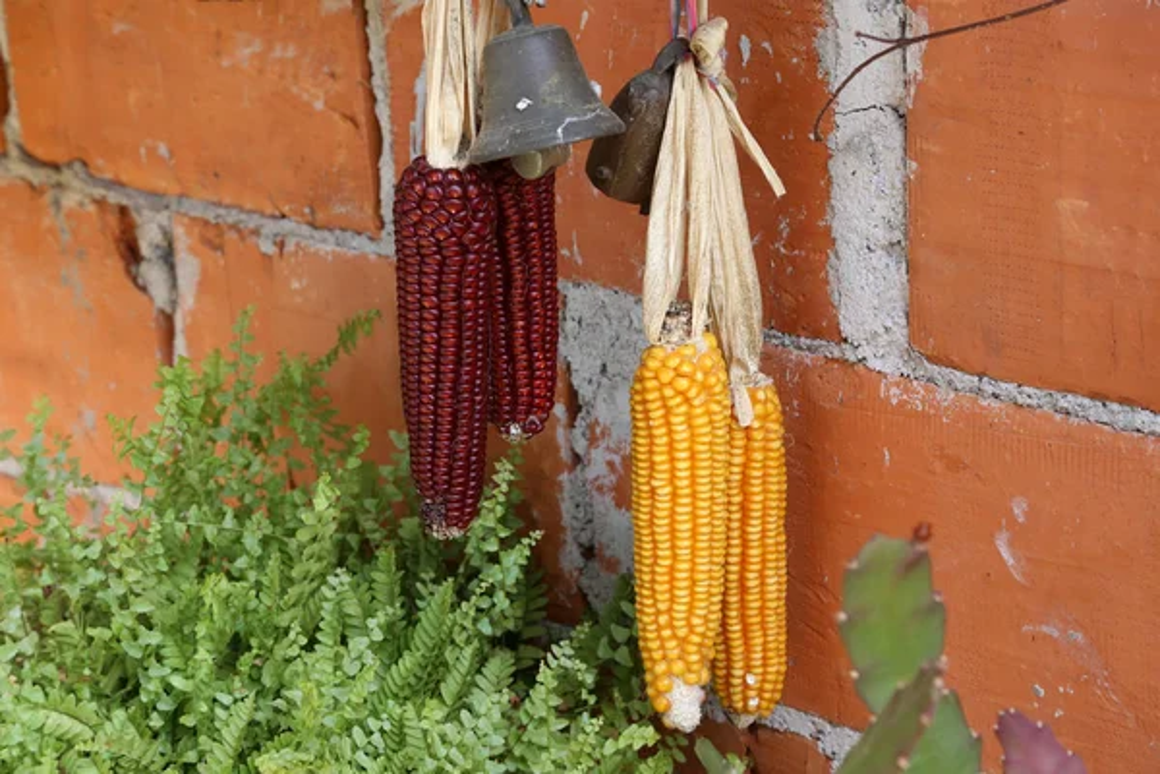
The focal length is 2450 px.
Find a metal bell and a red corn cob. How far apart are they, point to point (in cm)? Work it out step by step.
Metal bell: at (640, 134), depth ≈ 116.3 cm
Red corn cob: at (445, 335), depth ≈ 117.1 cm
Gap in the image plane ≈ 13.3 cm
Depth gap = 117.1 − 116.3 = 0.8 cm
Total distance = √(gap in the image plane² + depth gap²) = √(13.3² + 0.8²) = 13.3 cm
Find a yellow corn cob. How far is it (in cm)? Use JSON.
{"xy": [679, 519], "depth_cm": 117.8}
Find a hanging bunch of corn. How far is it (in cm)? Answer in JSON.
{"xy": [751, 418], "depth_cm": 119.8}
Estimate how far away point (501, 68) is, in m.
1.106
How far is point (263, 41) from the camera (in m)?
1.475
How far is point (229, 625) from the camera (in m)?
1.277
